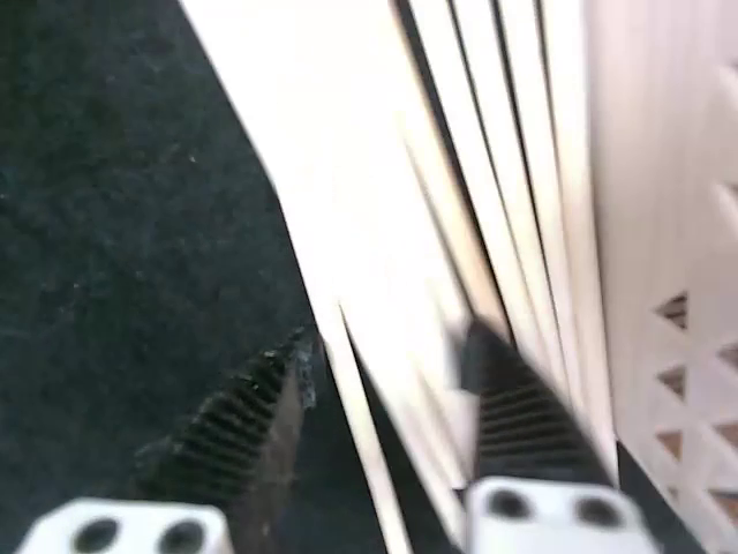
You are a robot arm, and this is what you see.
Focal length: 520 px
The 3D distance between the point at <119, 196> and the point at <400, 489> comes to 10.0 cm.
The point at <286, 352> lies at a distance from the point at <128, 322> of about 3.5 cm.
The real-world distance between the point at <317, 337> and the point at <409, 496> is approximately 5.7 cm.
